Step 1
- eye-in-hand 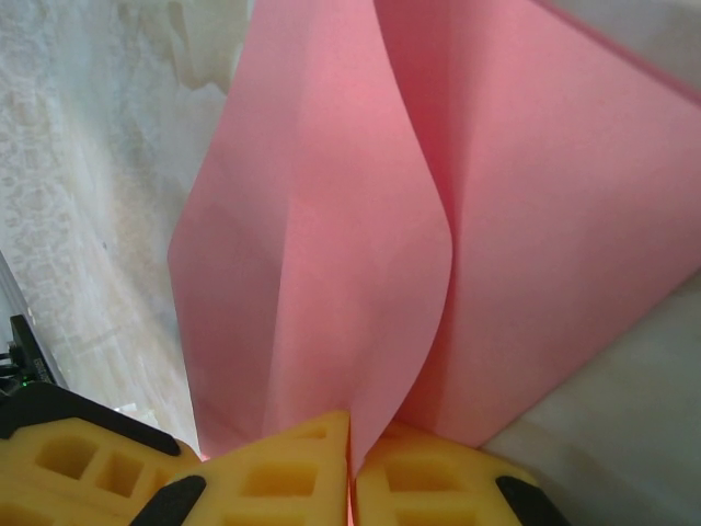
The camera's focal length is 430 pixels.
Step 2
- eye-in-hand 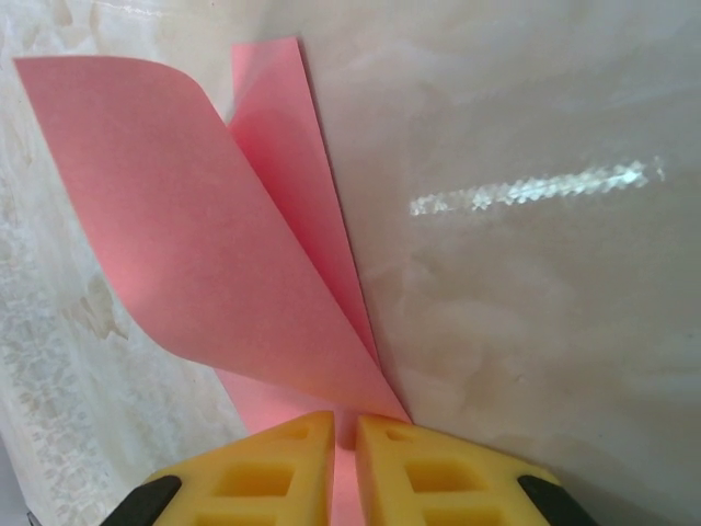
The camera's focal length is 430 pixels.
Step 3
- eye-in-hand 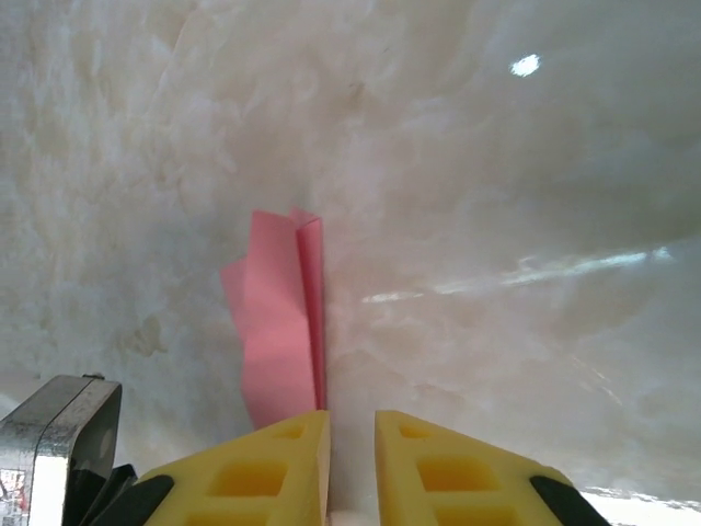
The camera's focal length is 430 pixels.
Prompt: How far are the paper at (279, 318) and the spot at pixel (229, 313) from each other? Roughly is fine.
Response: 4 cm

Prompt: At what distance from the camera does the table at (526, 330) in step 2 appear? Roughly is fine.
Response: 6 cm

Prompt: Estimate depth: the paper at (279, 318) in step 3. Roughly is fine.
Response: 20 cm

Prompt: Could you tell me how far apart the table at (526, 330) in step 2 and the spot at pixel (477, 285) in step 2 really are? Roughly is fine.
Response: 1 cm

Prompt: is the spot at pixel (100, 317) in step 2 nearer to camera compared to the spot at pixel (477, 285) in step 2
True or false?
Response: False

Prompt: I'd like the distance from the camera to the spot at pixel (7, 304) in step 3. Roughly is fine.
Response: 51 cm

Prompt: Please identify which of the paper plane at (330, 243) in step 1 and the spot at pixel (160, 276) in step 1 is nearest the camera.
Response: The paper plane at (330, 243) in step 1

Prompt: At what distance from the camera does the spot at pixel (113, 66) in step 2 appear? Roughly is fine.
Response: 7 cm

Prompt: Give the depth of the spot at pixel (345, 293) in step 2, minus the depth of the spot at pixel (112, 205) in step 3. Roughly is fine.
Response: -23 cm

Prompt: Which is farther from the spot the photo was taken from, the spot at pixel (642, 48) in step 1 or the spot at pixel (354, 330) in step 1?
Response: The spot at pixel (354, 330) in step 1

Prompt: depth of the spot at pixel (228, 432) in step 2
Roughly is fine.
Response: 13 cm

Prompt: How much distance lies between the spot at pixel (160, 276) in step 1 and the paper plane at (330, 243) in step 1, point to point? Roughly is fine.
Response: 10 cm

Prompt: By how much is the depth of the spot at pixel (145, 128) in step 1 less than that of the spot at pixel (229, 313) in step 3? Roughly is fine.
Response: 9 cm

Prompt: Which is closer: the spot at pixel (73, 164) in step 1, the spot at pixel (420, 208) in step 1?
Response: The spot at pixel (420, 208) in step 1

